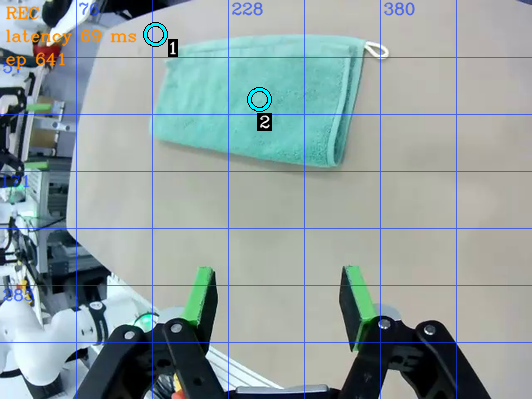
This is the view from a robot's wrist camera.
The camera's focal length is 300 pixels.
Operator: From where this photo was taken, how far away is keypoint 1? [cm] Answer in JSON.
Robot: {"answer_cm": 53.8}
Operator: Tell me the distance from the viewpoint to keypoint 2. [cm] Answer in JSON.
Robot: {"answer_cm": 40.3}
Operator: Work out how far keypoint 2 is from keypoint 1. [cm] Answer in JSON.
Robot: {"answer_cm": 34.1}
